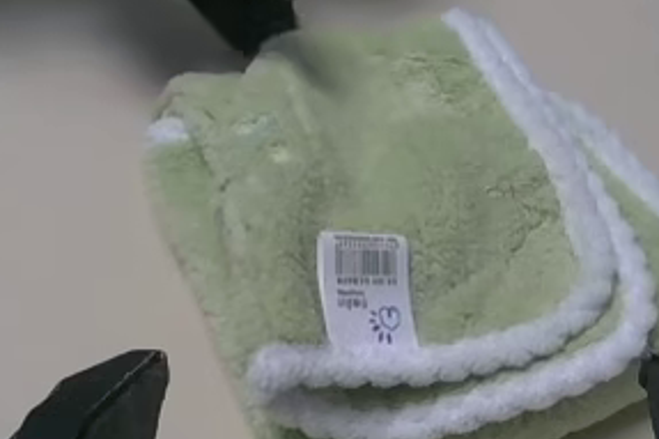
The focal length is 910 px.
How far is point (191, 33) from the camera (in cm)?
36.7
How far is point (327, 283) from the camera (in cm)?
22.6
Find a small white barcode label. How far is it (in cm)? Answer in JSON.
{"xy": [366, 293], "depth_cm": 23.0}
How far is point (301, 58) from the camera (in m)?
0.299
